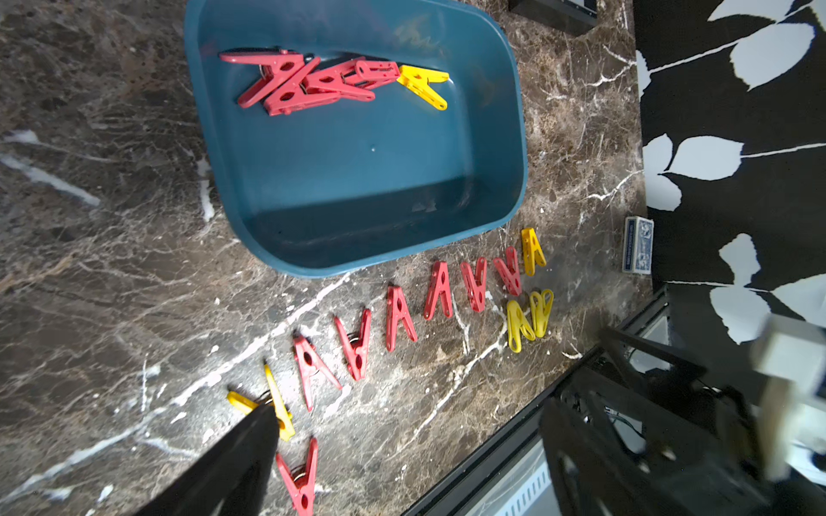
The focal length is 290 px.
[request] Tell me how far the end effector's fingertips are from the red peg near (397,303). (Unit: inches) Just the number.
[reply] 7
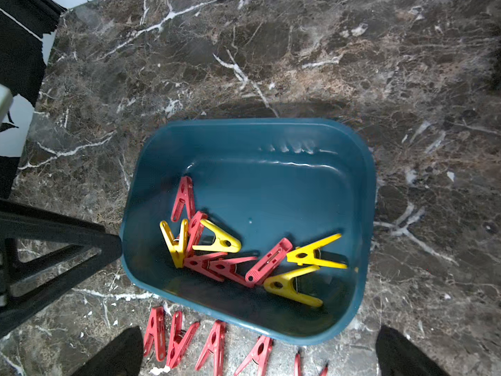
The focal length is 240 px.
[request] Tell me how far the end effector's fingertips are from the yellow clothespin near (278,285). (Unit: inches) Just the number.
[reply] 6
